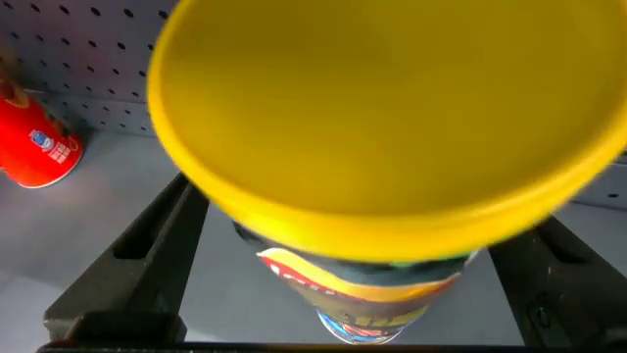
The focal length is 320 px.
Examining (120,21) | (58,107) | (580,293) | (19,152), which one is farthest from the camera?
(58,107)

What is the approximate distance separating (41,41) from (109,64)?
0.051m

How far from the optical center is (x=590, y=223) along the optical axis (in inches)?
9.45

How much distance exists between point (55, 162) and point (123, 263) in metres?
0.292

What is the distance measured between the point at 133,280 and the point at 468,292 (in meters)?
0.216

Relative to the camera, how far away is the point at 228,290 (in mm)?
236

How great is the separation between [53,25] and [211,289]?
22.8cm

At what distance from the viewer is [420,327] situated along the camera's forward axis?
0.212 meters

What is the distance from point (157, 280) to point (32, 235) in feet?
0.938

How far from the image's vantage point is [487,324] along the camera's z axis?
0.689 ft

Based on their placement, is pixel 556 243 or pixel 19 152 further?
pixel 19 152

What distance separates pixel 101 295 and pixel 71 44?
0.872 feet

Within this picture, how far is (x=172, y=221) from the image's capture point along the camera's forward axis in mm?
88

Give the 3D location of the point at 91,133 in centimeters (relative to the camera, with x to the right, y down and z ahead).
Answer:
(-23.5, -4.6, 33.9)

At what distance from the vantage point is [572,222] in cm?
24.2

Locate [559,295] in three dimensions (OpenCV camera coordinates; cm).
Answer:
(5.5, 2.6, 7.3)

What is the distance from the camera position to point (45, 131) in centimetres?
27.8

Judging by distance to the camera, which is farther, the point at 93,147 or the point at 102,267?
the point at 93,147

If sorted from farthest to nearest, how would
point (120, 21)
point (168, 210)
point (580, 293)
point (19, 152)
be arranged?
point (19, 152), point (120, 21), point (168, 210), point (580, 293)

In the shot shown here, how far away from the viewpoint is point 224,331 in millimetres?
220

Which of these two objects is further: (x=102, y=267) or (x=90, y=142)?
(x=90, y=142)

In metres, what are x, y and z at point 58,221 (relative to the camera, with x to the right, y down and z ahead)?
(-0.225, 0.038, 0.283)

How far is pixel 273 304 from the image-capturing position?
0.748ft
